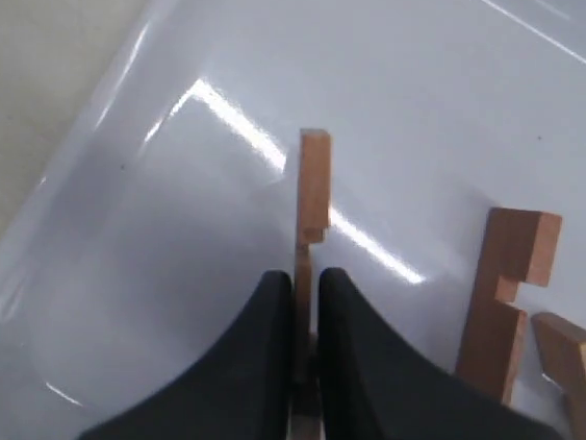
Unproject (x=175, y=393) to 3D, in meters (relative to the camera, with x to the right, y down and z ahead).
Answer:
(-0.015, 0.023, 0.069)

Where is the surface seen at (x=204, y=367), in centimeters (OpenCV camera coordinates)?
(-1.3, 2.1, 7.7)

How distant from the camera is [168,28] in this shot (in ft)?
0.465

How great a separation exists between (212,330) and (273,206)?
3.9 cm

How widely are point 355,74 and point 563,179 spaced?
69mm

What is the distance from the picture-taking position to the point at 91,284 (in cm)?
14.4

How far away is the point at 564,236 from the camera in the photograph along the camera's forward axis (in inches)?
6.09

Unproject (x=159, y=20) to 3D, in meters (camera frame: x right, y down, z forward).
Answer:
(-0.037, -0.056, 0.141)

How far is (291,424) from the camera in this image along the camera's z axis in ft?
0.366

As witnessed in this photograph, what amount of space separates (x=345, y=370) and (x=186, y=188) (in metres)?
0.082

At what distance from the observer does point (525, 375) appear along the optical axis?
15.6 centimetres

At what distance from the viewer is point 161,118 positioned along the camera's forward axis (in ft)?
0.469

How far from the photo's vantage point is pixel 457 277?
15.3 cm

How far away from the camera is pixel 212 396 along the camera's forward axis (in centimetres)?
6.8

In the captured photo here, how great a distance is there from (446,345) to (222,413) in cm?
10.6

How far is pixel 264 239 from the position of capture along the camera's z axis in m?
0.147

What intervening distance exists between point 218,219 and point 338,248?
3.6cm

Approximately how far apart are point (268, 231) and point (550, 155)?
0.086m
